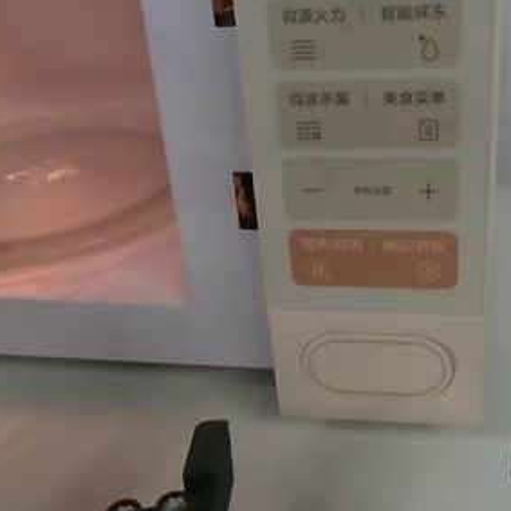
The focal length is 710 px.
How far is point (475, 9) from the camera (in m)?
0.207
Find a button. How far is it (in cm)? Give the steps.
Location: (376, 365)
Edges: (302, 363), (453, 367)
Apparent size = √((453 - 302)² + (367 - 363)²) = 151 px
True size ≈ 5.7 cm
Distance from the camera = focal length × true size / apparent size = 710 × 5.7 / 151 = 26.8 cm
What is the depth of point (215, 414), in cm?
30.6
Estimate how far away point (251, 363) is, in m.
0.303
